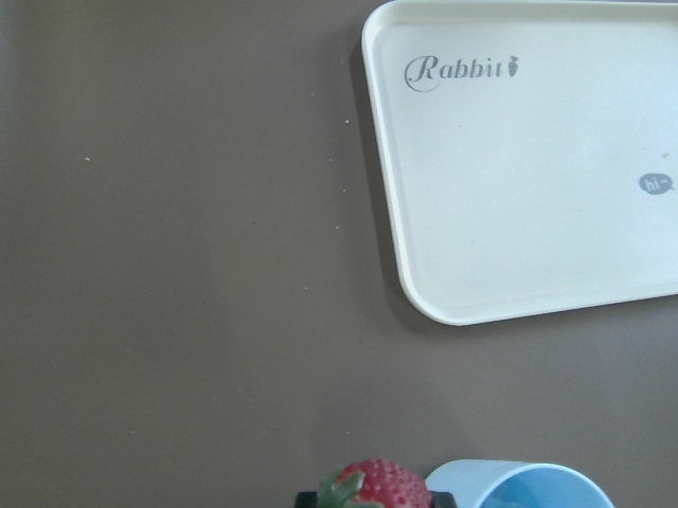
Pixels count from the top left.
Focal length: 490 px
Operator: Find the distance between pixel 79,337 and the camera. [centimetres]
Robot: Pixel 79,337 sits about 25.9 centimetres away.
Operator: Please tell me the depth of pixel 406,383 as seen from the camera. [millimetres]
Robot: I'd estimate 284 millimetres.
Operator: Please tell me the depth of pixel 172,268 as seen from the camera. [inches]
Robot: Somewhere near 10.8 inches.
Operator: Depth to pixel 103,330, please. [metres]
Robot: Roughly 0.261 metres from the viewpoint.
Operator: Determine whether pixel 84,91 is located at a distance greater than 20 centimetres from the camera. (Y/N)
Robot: Y
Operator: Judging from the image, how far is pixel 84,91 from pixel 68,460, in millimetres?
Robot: Around 205 millimetres, point to point.
